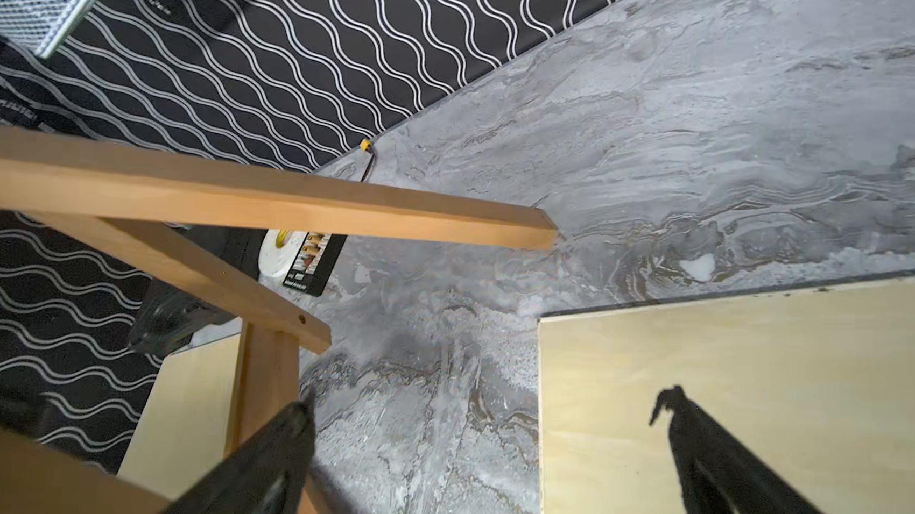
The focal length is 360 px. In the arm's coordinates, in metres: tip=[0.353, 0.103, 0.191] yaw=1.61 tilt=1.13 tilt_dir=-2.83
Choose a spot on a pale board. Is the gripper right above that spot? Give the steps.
Pale board: at (867, 384)
Going straight down, the gripper lands at: (641, 456)
Error right in the image: about 0.120 m
Error up in the image: about 0.028 m
Image right, in the arm's axes = (cos(yaw), sin(yaw)) = (cos(1.61), sin(1.61)) = (-0.039, 0.999)
Image up, in the arm's axes = (-sin(yaw), cos(yaw)) = (-0.999, -0.039)
Move = error right * image right + error up * image up = 0.120 * (-0.039, 0.999) + 0.028 * (-0.999, -0.039) = (-0.033, 0.119) m
New position = tip + move = (0.353, 0.103) + (-0.033, 0.119) = (0.320, 0.222) m
Distance to move = sqrt((-0.033)^2 + 0.119^2) = 0.123 m
Lined up (within 0.02 m)? 0.123 >= 0.02, so no
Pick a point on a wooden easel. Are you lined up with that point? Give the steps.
Wooden easel: at (103, 191)
Going straight down, the gripper lands at: (641, 456)
Error right in the image: about -0.087 m
Error up in the image: about 0.053 m
Image right, in the arm's axes = (cos(yaw), sin(yaw)) = (cos(1.61), sin(1.61)) = (-0.039, 0.999)
Image up, in the arm's axes = (-sin(yaw), cos(yaw)) = (-0.999, -0.039)
Move = error right * image right + error up * image up = -0.087 * (-0.039, 0.999) + 0.053 * (-0.999, -0.039) = (-0.050, -0.089) m
New position = tip + move = (0.353, 0.103) + (-0.050, -0.089) = (0.303, 0.014) m
Distance to move = sqrt((-0.050)^2 + (-0.089)^2) = 0.102 m
Lined up (within 0.02 m)? 0.102 >= 0.02, so no
